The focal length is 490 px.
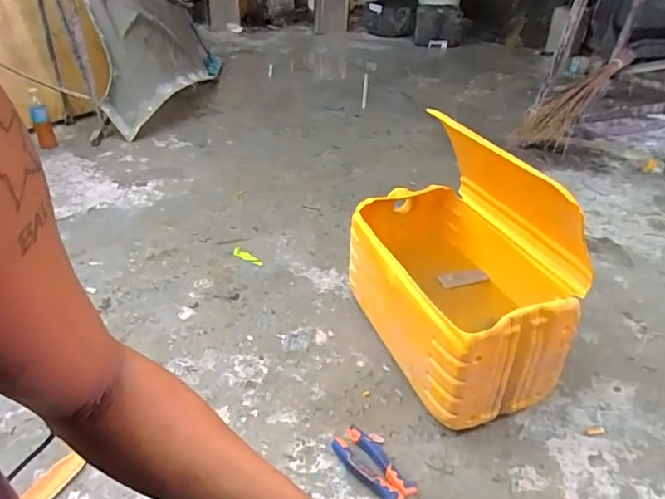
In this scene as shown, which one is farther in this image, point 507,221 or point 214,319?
point 214,319

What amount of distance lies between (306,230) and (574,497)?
81.0cm

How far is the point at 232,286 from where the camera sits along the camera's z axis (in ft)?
3.72

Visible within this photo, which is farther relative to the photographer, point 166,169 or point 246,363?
point 166,169

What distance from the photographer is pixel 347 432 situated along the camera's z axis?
83.4 centimetres

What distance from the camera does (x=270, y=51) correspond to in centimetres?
271.6

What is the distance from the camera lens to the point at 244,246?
4.099ft

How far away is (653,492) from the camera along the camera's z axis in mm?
802

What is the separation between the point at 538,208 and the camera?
79.7cm

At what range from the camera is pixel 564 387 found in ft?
3.10

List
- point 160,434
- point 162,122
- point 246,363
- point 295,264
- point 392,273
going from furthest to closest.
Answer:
point 162,122 → point 295,264 → point 246,363 → point 392,273 → point 160,434

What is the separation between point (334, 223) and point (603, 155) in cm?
105.6

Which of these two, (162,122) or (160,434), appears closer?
(160,434)

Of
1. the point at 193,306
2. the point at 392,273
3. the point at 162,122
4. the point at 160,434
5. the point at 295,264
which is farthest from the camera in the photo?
the point at 162,122

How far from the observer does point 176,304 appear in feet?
3.55

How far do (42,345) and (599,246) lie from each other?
135.9 centimetres

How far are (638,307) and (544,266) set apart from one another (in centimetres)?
40.5

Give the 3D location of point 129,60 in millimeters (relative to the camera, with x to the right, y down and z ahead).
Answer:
(-738, -688, 1696)

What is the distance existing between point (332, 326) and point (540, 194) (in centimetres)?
48.9

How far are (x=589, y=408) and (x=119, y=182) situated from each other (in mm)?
1327

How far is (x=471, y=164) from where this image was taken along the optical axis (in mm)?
934

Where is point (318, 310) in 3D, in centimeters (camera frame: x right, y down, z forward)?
(-3.4, 13.0, 108.7)

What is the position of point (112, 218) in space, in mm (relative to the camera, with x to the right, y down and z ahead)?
(-610, -85, 1317)
